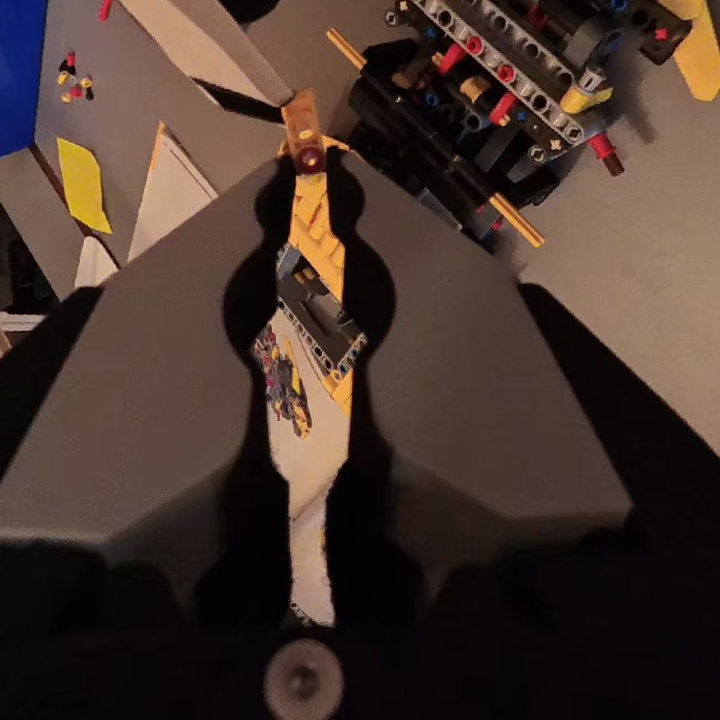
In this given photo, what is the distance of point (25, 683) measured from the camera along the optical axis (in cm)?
5.4

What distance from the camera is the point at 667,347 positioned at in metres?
0.27

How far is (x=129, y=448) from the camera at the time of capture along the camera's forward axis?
0.07m

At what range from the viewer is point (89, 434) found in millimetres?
75

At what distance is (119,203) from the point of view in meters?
0.54

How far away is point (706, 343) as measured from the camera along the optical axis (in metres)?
0.26

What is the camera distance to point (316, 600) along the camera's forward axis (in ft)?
1.64

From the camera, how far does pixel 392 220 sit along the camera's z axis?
0.11 metres
